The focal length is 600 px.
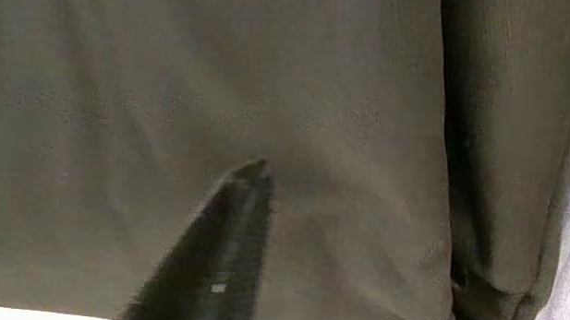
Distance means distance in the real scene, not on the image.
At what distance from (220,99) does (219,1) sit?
3.3 centimetres

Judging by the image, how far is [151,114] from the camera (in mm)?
223

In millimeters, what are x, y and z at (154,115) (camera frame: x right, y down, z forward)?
(-44, -15, 222)

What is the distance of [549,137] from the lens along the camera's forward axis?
0.169 m

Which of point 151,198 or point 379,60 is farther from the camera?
point 151,198

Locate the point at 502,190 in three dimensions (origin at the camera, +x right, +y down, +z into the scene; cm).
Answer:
(6.9, 1.0, 18.4)

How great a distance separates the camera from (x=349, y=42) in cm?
17.7

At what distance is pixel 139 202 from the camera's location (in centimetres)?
25.3

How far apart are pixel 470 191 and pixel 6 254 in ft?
0.692

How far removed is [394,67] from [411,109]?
0.014 meters

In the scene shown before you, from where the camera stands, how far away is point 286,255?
23.7 cm

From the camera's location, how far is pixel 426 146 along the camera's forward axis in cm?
18.3

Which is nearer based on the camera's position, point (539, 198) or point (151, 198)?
point (539, 198)

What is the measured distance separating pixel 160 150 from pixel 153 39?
0.150ft

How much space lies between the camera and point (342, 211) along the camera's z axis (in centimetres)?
21.5

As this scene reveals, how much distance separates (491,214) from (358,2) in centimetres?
8.2

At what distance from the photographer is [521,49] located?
0.526 feet

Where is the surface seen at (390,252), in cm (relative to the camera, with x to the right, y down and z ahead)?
(3.8, 3.4, 21.4)

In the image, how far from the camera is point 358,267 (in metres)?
0.228

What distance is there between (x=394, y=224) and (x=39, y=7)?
0.136 metres
